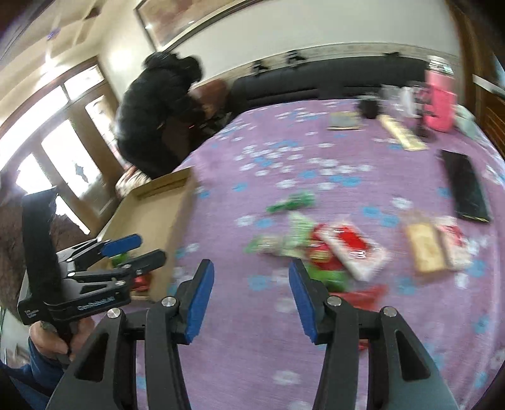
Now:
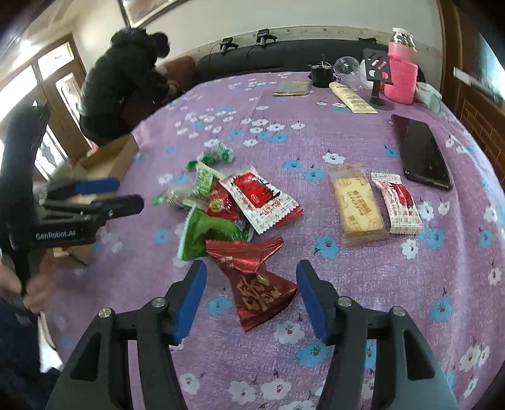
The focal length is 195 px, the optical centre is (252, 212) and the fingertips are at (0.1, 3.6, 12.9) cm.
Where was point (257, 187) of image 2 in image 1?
[354, 239]
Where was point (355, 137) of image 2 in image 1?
[414, 178]
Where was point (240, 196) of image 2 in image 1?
[343, 249]
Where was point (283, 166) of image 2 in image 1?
[363, 213]
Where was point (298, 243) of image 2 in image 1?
[388, 285]
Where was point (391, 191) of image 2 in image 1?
[450, 234]
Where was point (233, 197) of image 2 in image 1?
[333, 248]
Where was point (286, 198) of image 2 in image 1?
[377, 248]
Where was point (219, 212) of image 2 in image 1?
[325, 264]
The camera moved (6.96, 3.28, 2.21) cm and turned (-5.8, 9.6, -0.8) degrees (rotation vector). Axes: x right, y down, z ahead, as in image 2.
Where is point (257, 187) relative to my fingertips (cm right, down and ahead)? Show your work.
Match in image 1: (354, 239)
Lens distortion: too large to triangulate
Depth by eye ≈ 16.6 cm
Right of the camera = (x - centre x) × depth / focal length = (257 - 252) × 16.6 / 195 = 0.4 cm
Down from the camera = (y - centre y) × depth / focal length = (187 - 212) × 16.6 / 195 = -2.1 cm
Offset = (right, down, depth) - fingertips = (0.4, -2.1, 16.6) - (0.1, 3.6, 12.9) = (0.3, -5.7, 3.7) cm
Would the fingertips close on that exact spot? no
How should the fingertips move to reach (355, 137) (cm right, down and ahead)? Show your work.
Match in image 1: (414, 178)
Lens distortion: too large to triangulate
Depth by eye ≈ 23.2 cm
Right of the camera ≈ 14.6 cm
Down from the camera ≈ -10.8 cm
Offset = (right, down, depth) - fingertips = (14.6, -10.8, 23.2) - (0.1, 3.6, 12.9) = (14.5, -14.4, 10.3) cm
Would the fingertips close on that exact spot? no
